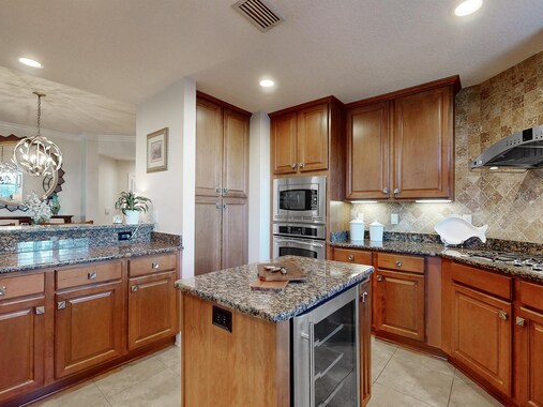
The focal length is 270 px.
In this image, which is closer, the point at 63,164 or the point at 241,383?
the point at 241,383

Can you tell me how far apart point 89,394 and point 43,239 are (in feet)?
4.12

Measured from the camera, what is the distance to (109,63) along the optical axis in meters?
2.32

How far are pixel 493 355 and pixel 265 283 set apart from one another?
1707 millimetres

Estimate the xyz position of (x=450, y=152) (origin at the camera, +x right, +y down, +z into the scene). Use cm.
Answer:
(168, -48, 245)

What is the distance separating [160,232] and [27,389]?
1.41 metres

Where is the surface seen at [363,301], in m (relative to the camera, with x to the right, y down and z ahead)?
(0.53, 0.56, 1.53)

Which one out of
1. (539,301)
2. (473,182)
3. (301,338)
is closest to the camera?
(301,338)

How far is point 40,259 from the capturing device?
1.95m

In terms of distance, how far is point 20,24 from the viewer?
1847mm

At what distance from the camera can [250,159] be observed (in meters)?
3.45

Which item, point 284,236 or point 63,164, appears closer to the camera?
point 284,236

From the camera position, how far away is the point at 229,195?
3193 mm

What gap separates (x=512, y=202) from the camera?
7.20 feet

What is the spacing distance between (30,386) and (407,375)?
262 centimetres

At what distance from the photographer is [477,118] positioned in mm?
2509

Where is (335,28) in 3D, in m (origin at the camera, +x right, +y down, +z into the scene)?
(0.43, -1.17, 1.78)

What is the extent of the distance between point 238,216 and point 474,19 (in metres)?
2.71

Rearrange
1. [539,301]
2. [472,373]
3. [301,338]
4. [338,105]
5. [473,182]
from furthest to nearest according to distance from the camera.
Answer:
[338,105] > [473,182] > [472,373] > [539,301] > [301,338]

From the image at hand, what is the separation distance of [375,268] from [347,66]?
1.83 meters

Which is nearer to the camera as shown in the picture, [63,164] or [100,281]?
[100,281]

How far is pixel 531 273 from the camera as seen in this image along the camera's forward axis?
1.47m

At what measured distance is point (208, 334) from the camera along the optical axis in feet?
3.93
